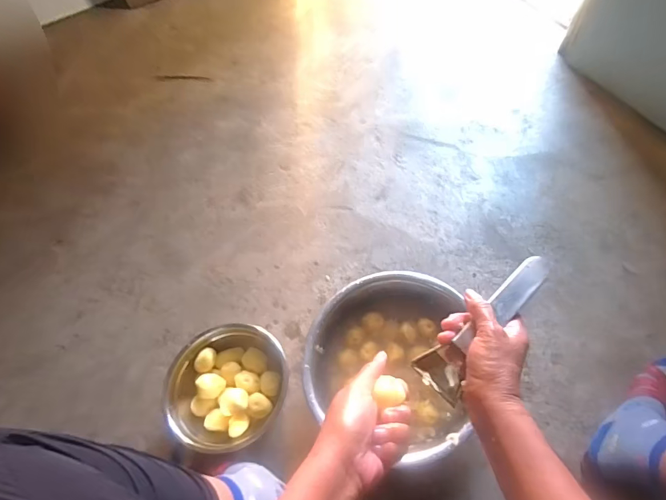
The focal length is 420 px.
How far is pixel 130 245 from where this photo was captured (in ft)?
2.987

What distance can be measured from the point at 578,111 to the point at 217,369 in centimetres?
93.1

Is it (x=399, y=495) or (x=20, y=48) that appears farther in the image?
(x=20, y=48)

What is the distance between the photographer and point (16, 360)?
0.826 m

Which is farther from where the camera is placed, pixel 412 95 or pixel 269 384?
pixel 412 95

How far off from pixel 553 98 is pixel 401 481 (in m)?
0.875

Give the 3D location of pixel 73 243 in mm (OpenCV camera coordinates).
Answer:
(-510, -12, 919)

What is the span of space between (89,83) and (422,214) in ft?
2.926

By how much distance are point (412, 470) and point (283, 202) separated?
1.848 ft

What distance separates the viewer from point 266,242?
87.3 centimetres

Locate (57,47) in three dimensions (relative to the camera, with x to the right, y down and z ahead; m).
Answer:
(-0.705, -0.525, 1.214)

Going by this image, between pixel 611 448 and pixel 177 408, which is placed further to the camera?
pixel 177 408

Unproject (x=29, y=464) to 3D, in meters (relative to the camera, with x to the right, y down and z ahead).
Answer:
(-0.200, 0.144, 0.307)

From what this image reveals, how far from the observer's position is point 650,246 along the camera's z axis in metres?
0.735

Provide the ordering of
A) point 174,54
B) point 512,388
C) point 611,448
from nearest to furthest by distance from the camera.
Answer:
1. point 512,388
2. point 611,448
3. point 174,54

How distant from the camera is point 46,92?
43.88 inches

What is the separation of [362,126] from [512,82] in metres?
0.386

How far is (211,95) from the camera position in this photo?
1079 mm

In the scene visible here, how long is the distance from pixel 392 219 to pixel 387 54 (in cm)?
50.7

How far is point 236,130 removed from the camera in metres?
1.020

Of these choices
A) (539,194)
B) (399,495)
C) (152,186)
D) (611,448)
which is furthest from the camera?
(152,186)

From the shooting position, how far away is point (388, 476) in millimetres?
630

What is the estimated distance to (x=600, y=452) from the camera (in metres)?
0.547
